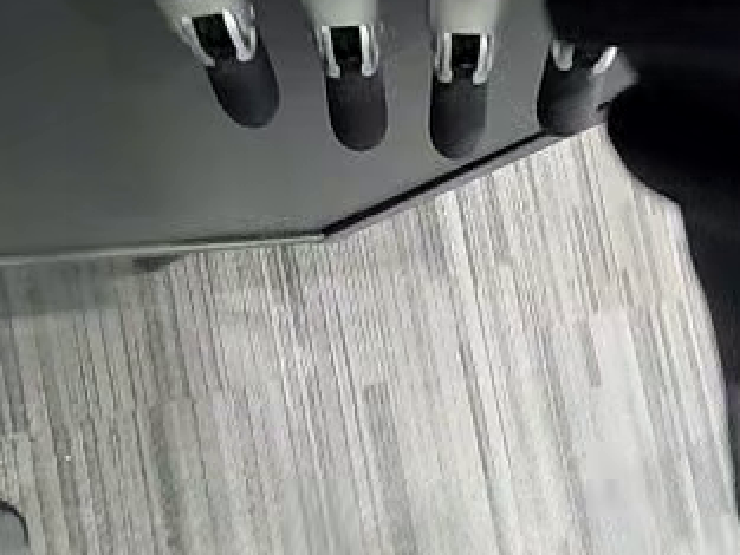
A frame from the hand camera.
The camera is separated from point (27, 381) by 23.9 inches.
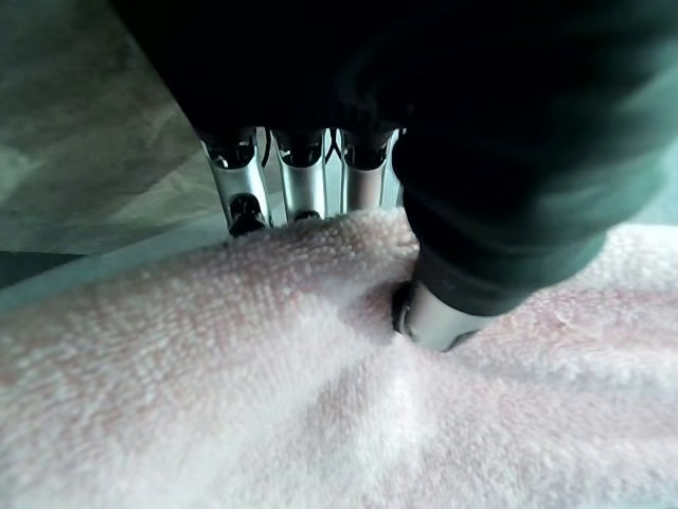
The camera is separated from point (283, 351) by 4.5 inches.
